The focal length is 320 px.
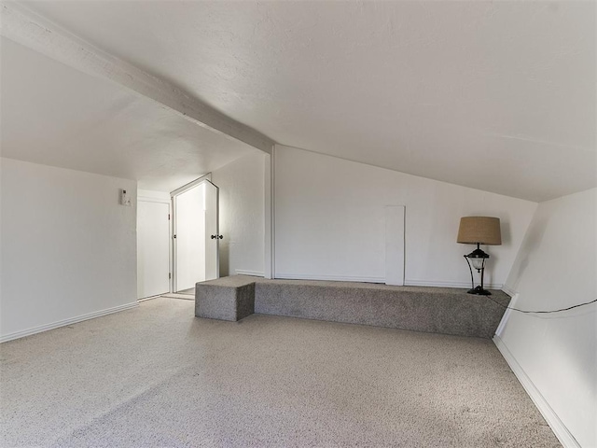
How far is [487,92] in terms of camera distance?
1383mm

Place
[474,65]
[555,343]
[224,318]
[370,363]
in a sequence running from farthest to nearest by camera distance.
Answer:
[224,318]
[370,363]
[555,343]
[474,65]

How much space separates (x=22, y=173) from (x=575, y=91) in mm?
4453

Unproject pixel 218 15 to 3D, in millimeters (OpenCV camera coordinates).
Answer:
(-359, -940, 1432)

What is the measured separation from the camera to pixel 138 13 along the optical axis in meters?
1.56

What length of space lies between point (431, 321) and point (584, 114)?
279 cm

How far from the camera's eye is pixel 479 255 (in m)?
3.46

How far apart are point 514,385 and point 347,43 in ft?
8.33

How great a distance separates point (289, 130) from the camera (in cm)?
350

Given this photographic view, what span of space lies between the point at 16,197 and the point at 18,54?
73.3 inches

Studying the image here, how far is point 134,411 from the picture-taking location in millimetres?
1977

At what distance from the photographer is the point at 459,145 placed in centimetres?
225

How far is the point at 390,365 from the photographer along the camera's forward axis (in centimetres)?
267

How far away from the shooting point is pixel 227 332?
3.54 m

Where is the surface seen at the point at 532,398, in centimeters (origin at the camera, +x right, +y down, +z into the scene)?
(154, 115, 209)

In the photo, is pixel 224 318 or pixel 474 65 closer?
pixel 474 65

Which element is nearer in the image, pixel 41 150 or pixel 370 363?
pixel 370 363

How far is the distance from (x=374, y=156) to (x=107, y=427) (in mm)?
3275

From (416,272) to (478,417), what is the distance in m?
2.28

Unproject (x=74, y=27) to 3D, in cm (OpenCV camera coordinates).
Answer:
(-131, -114, 185)

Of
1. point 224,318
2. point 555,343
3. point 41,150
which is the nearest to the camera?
point 555,343

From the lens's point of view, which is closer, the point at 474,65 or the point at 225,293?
the point at 474,65

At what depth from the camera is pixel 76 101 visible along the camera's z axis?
263cm
